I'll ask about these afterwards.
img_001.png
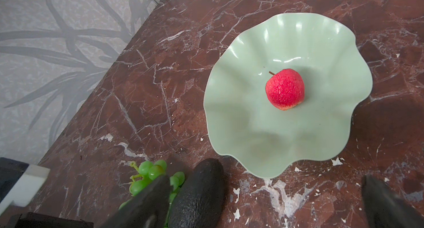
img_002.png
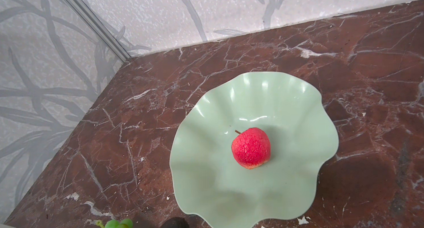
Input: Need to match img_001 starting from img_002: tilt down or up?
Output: down
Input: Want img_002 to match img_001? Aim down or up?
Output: down
